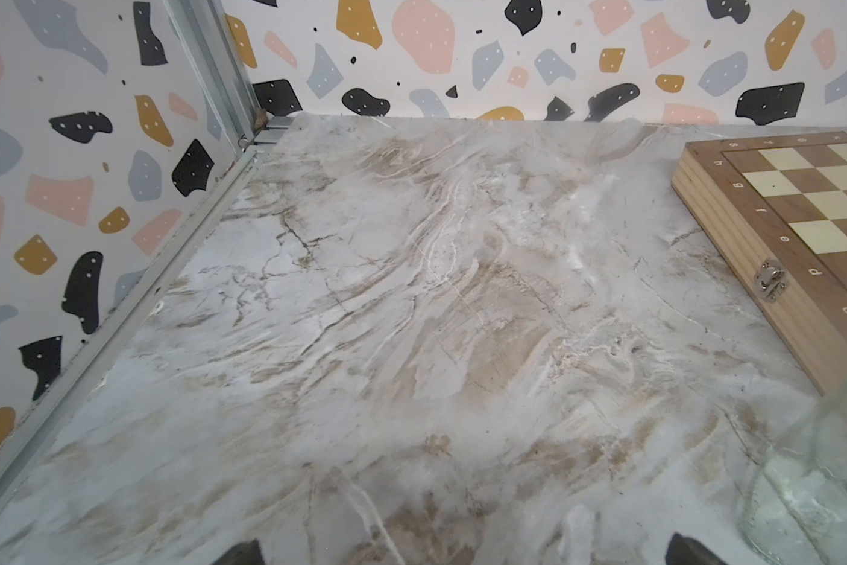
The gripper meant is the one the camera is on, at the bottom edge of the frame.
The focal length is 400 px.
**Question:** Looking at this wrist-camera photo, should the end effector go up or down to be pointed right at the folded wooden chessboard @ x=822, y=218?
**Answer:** up

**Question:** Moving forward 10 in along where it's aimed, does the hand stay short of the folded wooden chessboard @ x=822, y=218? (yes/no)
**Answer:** no

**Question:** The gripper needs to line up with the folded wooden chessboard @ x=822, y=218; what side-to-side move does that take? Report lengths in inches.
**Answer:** right 8.2

